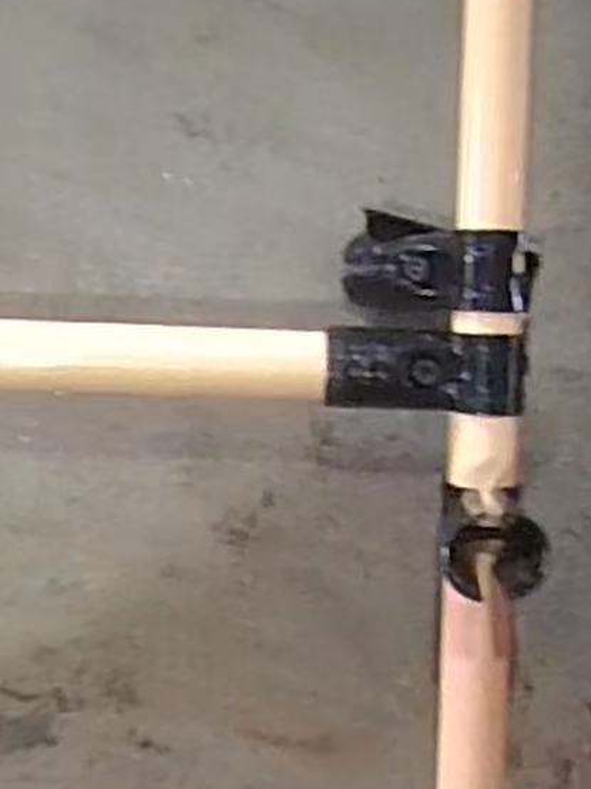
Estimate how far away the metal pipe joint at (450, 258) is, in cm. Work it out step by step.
Edge pixels: (342, 254), (534, 285)
Actual size ≈ 8.0 cm
Apparent size = √((534 - 342)² + (285 - 254)²) = 194 px
Focal length ≈ 1140 px
Depth = focal length · actual size / apparent size = 1140 · 8.0 / 194 = 47.0 cm
